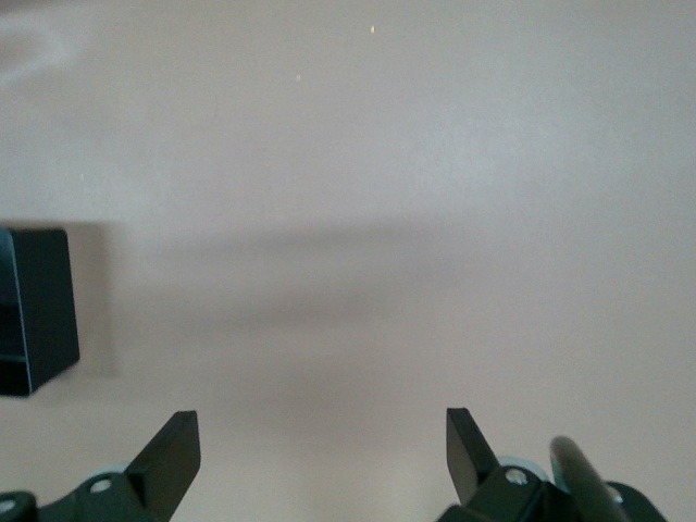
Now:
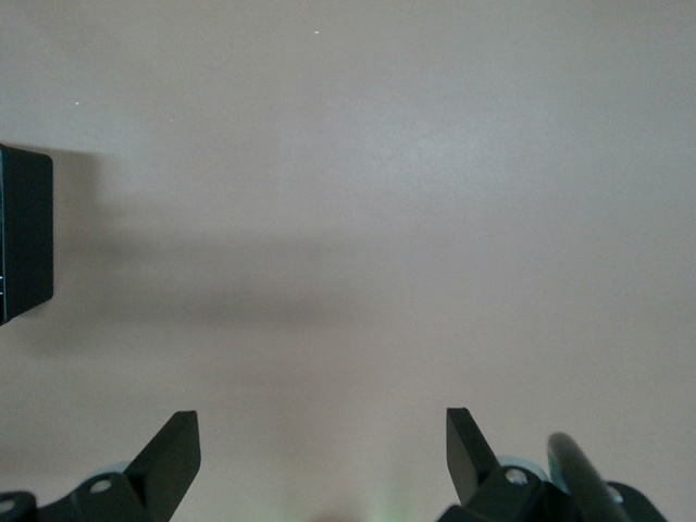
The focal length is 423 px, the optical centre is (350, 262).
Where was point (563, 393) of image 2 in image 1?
[606, 431]
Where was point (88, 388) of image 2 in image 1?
[121, 442]
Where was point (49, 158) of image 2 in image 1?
[63, 231]
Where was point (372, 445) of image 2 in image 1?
[399, 491]
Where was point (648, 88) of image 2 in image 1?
[673, 87]
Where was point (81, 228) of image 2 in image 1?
[98, 292]
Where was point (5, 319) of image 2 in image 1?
[31, 389]
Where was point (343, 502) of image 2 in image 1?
out of view
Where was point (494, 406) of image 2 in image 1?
[527, 447]
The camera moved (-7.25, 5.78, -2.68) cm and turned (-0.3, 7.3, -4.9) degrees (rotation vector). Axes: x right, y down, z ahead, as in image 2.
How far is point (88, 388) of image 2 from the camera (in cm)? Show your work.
In image 1: (121, 442)
Lens distortion: small
Without the rotation = (121, 442) rotated by (0.3, -7.3, 4.9) degrees = (30, 430)
Parallax in x = 30 - 88 = -58 px
Pixels from centre = 30 - 350 = -320 px
Depth = (focal length * move right - pixels from centre * move ahead) / parallax = (423 * (-7.25) - (-320) * (-2.68)) / (-58) = (-3066.75 - 857.6) / (-58) = -3924.35 / (-58) = 67.7 cm
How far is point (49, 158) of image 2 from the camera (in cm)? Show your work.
In image 1: (63, 231)
Lens distortion: small
Without the rotation = (63, 231) rotated by (0.3, -7.3, 4.9) degrees = (-19, 196)
Parallax in x = -19 - 49 = -68 px
Pixels from centre = -19 - 350 = -369 px
Depth = (focal length * move right - pixels from centre * move ahead) / parallax = (423 * (-7.25) - (-369) * (-2.68)) / (-68) = (-3066.75 - 988.92) / (-68) = -4055.67 / (-68) = 59.6 cm
